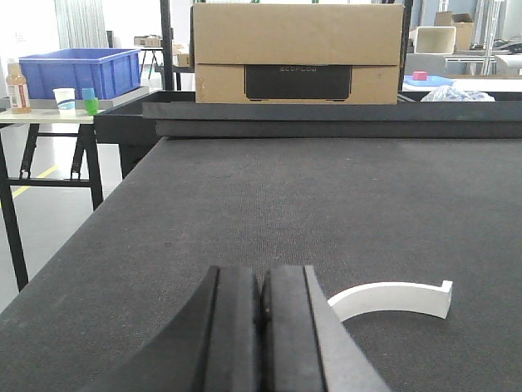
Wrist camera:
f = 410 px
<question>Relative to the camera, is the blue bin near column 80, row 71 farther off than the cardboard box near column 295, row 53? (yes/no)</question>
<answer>Yes</answer>
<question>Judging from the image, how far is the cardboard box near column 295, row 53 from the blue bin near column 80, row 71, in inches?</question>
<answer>~34.5 inches</answer>
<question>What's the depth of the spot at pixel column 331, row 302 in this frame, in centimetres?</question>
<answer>~34.9 centimetres</answer>
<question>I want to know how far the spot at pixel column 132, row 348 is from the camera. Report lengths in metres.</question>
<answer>~0.334 metres</answer>
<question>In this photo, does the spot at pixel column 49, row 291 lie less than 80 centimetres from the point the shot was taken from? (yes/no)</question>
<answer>Yes</answer>
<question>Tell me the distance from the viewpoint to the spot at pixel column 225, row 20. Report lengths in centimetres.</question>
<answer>~87.5 centimetres</answer>
